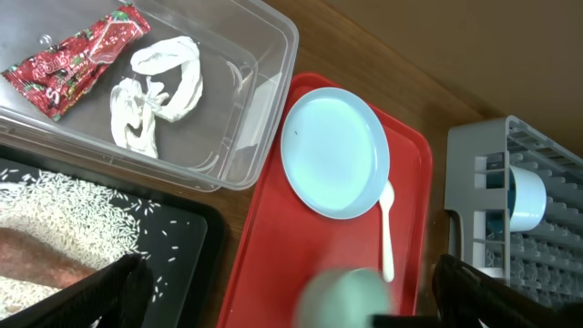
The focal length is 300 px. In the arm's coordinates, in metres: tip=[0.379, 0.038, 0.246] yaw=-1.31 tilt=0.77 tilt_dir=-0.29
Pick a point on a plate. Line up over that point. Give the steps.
Plate: at (334, 146)
Spot straight below the gripper: (182, 232)
Error right in the picture ≈ 0.200 m
Error up in the picture ≈ 0.120 m
Picture right, in the arm's axes = (cos(yaw), sin(yaw)) = (cos(-1.31), sin(-1.31)) = (0.258, -0.966)
Picture up, in the arm's axes = (-sin(yaw), cos(yaw)) = (0.966, 0.258)
Move = error right × picture right + error up × picture up = 0.200 × (0.258, -0.966) + 0.120 × (0.966, 0.258) = (0.168, -0.162) m
New position = tip + move = (0.379, 0.038) + (0.168, -0.162) = (0.547, -0.124) m
Distance to move = √(0.168² + (-0.162)²) = 0.233 m
Lined up already (within 0.02 m)? 0.233 ≥ 0.02, so no
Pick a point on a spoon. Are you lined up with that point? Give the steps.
Spoon: at (387, 196)
Spot straight below the gripper: (182, 232)
Error right in the picture ≈ 0.297 m
Error up in the picture ≈ 0.051 m
Picture right, in the arm's axes = (cos(yaw), sin(yaw)) = (cos(-1.31), sin(-1.31)) = (0.258, -0.966)
Picture up, in the arm's axes = (-sin(yaw), cos(yaw)) = (0.966, 0.258)
Move = error right × picture right + error up × picture up = 0.297 × (0.258, -0.966) + 0.051 × (0.966, 0.258) = (0.126, -0.274) m
New position = tip + move = (0.379, 0.038) + (0.126, -0.274) = (0.505, -0.236) m
Distance to move = √(0.126² + (-0.274)²) = 0.302 m
Lined up (within 0.02 m)? 0.302 ≥ 0.02, so no
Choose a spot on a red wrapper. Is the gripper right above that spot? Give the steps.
Red wrapper: at (53, 77)
Spot straight below the gripper: (182, 232)
Error right in the picture ≈ -0.128 m
Error up in the picture ≈ 0.143 m
Picture right, in the arm's axes = (cos(yaw), sin(yaw)) = (cos(-1.31), sin(-1.31)) = (0.258, -0.966)
Picture up, in the arm's axes = (-sin(yaw), cos(yaw)) = (0.966, 0.258)
Move = error right × picture right + error up × picture up = -0.128 × (0.258, -0.966) + 0.143 × (0.966, 0.258) = (0.105, 0.161) m
New position = tip + move = (0.379, 0.038) + (0.105, 0.161) = (0.484, 0.199) m
Distance to move = √(0.105² + 0.161²) = 0.192 m
Lined up (within 0.02 m)? 0.192 ≥ 0.02, so no
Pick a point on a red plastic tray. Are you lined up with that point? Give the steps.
Red plastic tray: at (298, 242)
Spot straight below the gripper: (182, 232)
Error right in the picture ≈ 0.143 m
Error up in the picture ≈ -0.014 m
Picture right, in the arm's axes = (cos(yaw), sin(yaw)) = (cos(-1.31), sin(-1.31)) = (0.258, -0.966)
Picture up, in the arm's axes = (-sin(yaw), cos(yaw)) = (0.966, 0.258)
Move = error right × picture right + error up × picture up = 0.143 × (0.258, -0.966) + (-0.014) × (0.966, 0.258) = (0.023, -0.142) m
New position = tip + move = (0.379, 0.038) + (0.023, -0.142) = (0.402, -0.104) m
Distance to move = √(0.023² + (-0.142)²) = 0.144 m
Lined up (within 0.02 m)? 0.144 ≥ 0.02, so no
